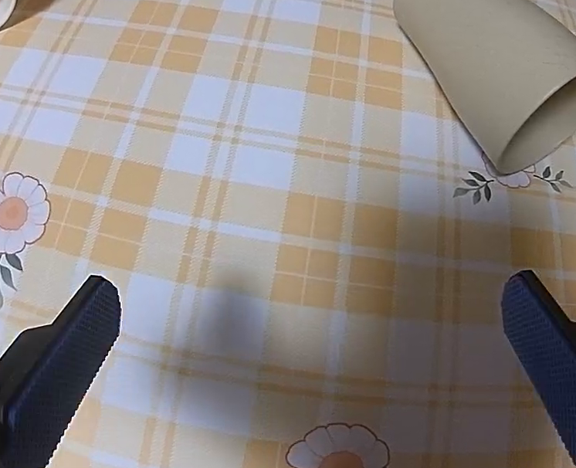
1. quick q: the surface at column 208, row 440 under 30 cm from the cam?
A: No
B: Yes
B
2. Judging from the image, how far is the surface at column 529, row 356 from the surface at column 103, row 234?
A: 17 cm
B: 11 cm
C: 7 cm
A
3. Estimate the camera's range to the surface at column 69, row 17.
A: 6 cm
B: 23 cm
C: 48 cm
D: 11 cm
B
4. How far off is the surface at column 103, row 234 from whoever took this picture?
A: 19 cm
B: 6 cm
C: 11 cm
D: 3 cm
A
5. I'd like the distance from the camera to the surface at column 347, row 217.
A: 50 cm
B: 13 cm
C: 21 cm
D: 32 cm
C
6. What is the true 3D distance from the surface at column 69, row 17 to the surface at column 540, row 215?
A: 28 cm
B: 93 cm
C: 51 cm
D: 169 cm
A
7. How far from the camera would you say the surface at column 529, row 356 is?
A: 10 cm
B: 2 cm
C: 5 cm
A
